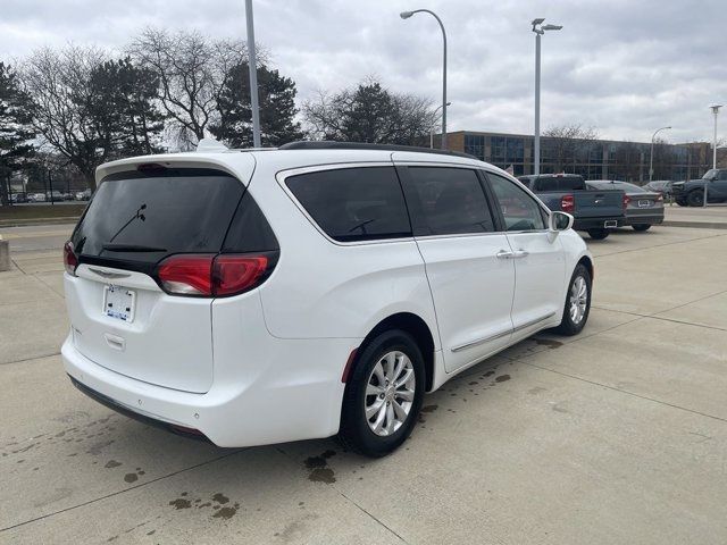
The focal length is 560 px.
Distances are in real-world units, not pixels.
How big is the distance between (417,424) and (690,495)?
1550 mm

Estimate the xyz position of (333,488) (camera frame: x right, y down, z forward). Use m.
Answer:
(-0.16, 1.13, 2.94)

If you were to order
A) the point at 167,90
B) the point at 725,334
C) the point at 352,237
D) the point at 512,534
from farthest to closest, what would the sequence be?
the point at 167,90, the point at 725,334, the point at 352,237, the point at 512,534

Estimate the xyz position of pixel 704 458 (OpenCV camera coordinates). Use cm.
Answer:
(191, 104, 314)

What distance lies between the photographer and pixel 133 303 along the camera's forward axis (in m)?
2.83

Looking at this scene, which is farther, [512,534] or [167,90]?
[167,90]

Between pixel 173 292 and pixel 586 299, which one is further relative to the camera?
pixel 586 299

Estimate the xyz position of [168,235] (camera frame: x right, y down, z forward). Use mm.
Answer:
(-945, -179, 2725)

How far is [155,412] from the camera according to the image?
271 cm

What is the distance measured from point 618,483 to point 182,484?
90.8 inches

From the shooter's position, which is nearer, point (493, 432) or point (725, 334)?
point (493, 432)

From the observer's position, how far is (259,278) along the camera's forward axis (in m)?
2.58

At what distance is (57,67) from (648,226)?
3786 cm

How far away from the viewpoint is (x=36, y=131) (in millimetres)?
40000

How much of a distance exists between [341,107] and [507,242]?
4177 centimetres

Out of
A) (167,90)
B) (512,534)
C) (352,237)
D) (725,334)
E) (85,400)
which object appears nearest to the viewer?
(512,534)

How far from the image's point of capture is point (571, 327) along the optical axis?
547 centimetres

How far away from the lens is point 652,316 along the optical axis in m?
6.27

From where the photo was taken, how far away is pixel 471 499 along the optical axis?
2.80 metres

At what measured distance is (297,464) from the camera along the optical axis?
3199 mm

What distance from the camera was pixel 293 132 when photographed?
142 ft

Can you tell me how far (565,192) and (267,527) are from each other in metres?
12.2

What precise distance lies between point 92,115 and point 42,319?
121 feet
